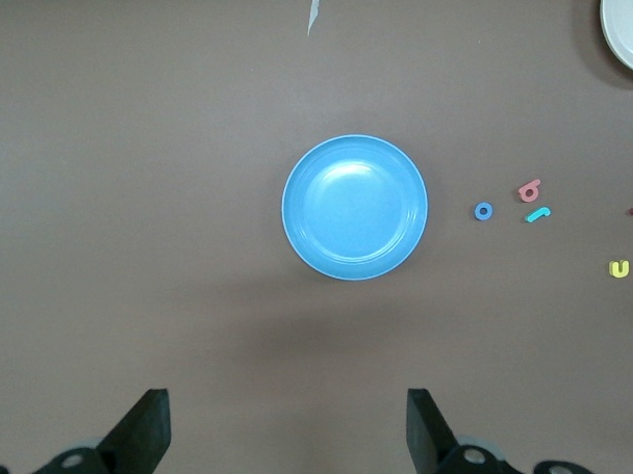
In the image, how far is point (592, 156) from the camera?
0.563m

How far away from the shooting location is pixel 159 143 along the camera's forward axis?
22.01 inches

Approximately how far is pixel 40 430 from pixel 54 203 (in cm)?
36.1

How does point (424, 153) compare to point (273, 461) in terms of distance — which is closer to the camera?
point (424, 153)

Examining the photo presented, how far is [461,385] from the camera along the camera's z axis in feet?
1.993

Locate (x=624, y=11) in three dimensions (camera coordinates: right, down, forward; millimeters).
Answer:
(390, -286, 519)

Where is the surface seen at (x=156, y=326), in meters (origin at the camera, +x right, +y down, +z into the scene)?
(-0.238, 0.134, 0.595)

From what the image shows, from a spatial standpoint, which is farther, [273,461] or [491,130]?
[273,461]

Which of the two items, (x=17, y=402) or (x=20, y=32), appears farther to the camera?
(x=17, y=402)

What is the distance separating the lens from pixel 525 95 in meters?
0.552

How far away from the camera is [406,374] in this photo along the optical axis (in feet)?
1.985

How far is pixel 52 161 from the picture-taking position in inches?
22.11

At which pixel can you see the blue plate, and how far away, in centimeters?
(353, 206), 56.7 centimeters

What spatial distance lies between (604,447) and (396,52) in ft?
2.220

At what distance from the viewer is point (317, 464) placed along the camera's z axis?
62.6cm

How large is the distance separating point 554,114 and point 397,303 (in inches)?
13.36

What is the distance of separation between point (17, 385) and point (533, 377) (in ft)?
2.593

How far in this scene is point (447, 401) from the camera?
61.1 centimetres
